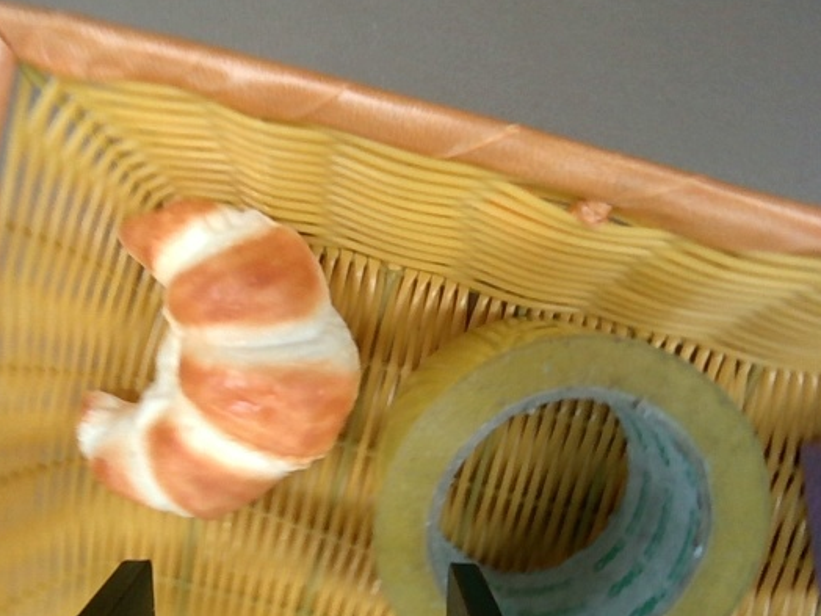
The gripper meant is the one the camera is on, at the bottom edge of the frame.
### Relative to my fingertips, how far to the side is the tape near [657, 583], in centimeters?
Roughly 10.9 cm to the right for the tape near [657, 583].

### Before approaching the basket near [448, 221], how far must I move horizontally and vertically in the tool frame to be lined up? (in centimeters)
Aligning the claw with the basket near [448, 221] in the tool frame takes 4.3 cm to the right and 10.6 cm up.

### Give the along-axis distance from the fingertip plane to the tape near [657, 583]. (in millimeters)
22 mm or so.

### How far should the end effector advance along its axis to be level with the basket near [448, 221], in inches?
Close to 0.9 in.

